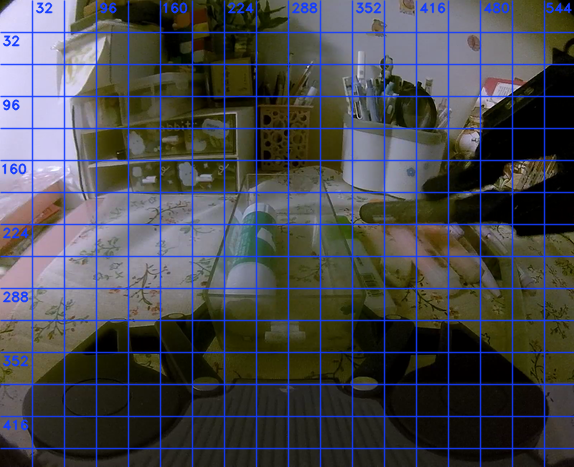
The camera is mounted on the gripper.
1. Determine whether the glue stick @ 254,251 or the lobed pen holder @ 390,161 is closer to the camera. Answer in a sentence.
The glue stick is nearer the lens.
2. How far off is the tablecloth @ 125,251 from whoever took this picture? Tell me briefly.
Roughly 204 millimetres.
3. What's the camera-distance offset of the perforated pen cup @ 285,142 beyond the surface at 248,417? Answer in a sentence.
Depth difference is 314 millimetres.
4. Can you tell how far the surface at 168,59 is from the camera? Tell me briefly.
About 284 millimetres.
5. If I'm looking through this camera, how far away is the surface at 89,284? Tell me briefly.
About 168 millimetres.
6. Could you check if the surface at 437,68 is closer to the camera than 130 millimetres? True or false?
False.
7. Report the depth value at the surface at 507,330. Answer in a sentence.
I'd estimate 137 millimetres.
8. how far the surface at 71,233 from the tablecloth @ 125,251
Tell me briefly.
Around 105 millimetres, point to point.
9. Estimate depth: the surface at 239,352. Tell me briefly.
136 millimetres.
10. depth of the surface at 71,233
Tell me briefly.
Looks like 229 millimetres.
